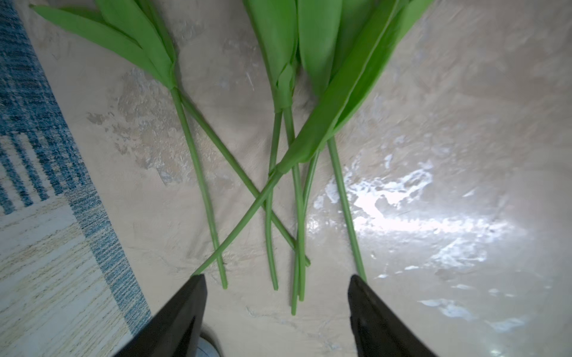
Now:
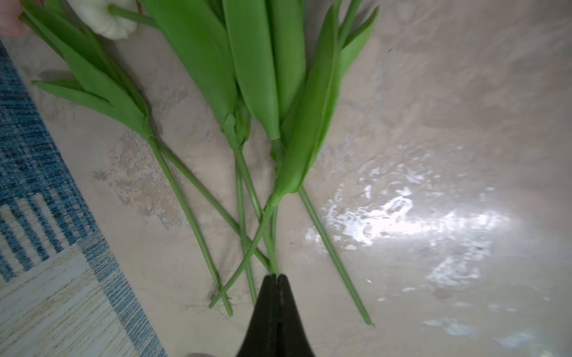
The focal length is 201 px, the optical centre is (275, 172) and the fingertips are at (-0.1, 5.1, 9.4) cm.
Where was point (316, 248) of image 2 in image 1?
[323, 218]
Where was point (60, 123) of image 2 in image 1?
[53, 51]
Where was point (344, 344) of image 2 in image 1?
[337, 317]
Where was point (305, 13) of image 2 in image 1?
out of view
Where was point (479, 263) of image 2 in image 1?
[488, 246]
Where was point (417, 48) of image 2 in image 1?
[471, 0]
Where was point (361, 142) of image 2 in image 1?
[390, 106]
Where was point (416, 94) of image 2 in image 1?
[460, 55]
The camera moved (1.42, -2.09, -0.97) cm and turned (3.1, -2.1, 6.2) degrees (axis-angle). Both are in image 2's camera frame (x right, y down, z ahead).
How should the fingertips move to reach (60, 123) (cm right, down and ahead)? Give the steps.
Match in image 1: (53, 51)
Lens distortion: small, but non-square pixels can throw off triangulation
Depth by eye ≈ 18.6 cm
Right of the camera ≈ -19.9 cm
Down from the camera ≈ -4.3 cm
Offset = (right, down, depth) − fingertips = (-19.9, -4.3, 18.6) − (-0.1, 5.1, 9.4) = (-19.8, -9.4, 9.2) cm
Would closing now pinch that exact spot? no
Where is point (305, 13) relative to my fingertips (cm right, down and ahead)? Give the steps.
Match in image 1: out of view, so can't triangulate
Depth by eye ≈ 11.7 cm
Right of the camera ≈ 1.8 cm
Down from the camera ≈ -8.7 cm
Offset = (right, down, depth) − fingertips = (1.8, -8.7, 11.7) − (-0.1, 5.1, 9.4) = (1.9, -13.8, 2.3) cm
Would closing now pinch that exact spot? no
